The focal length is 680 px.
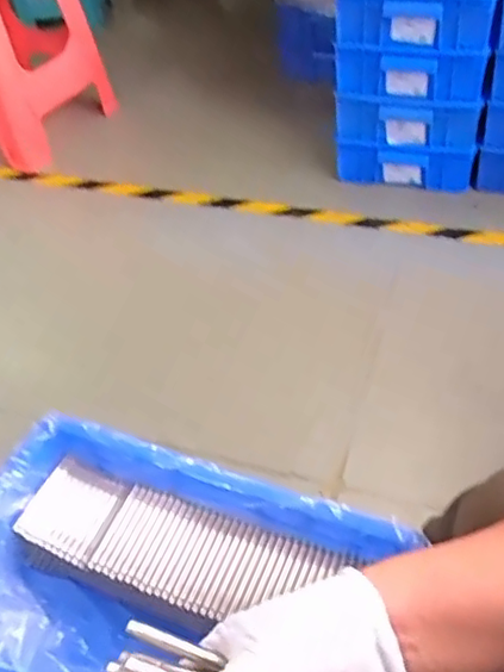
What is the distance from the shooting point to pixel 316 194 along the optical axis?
1.47 metres

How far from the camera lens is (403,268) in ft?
4.52

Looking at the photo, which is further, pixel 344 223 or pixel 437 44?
pixel 344 223

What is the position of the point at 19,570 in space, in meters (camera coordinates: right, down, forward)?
(-0.227, 0.232, 0.707)

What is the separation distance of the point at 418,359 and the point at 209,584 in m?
0.95

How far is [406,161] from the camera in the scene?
136.3 cm

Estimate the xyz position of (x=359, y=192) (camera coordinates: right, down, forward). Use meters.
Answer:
(0.233, -0.309, 1.438)

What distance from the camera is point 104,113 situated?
173.5cm

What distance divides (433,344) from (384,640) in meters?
1.17

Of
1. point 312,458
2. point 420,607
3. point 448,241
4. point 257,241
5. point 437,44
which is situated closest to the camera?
point 420,607

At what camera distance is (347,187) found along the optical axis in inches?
56.71

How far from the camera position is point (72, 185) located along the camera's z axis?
1.52 meters

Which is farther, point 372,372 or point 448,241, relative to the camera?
point 372,372

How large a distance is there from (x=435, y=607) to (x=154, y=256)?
1.31 metres

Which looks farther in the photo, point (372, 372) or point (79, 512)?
point (372, 372)

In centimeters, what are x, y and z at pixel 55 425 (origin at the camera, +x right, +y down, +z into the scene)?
(-19.6, 9.0, 71.2)

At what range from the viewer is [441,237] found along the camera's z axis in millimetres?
1308

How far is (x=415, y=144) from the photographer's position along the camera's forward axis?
1327 millimetres

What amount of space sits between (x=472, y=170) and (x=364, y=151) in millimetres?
224

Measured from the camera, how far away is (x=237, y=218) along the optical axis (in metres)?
1.45

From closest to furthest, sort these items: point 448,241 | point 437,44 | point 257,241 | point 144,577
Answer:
point 144,577, point 437,44, point 448,241, point 257,241

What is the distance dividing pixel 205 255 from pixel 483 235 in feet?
1.97

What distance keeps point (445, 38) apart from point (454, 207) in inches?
14.00
